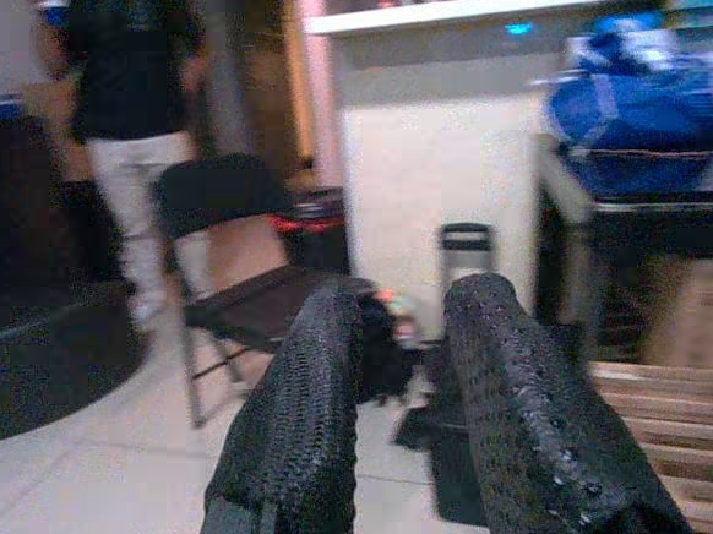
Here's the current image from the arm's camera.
i need the depth for pixel [339, 27]
Report lengths in cm. No need to be exact. Reply in plain English.
Answer:
117cm or so.
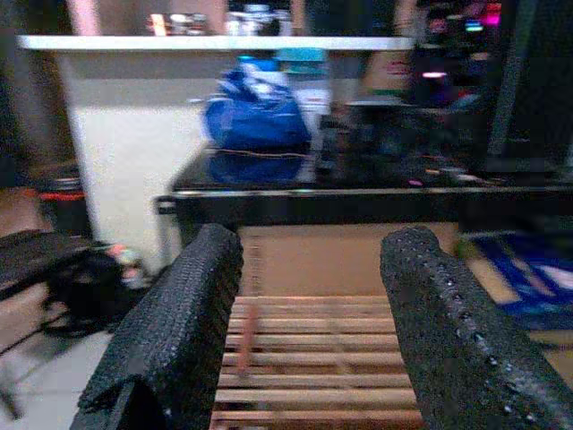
i need the depth for pixel [207, 387]
Report lengths in cm. No need to be exact. Reply in plain English.
Answer:
7cm or so.
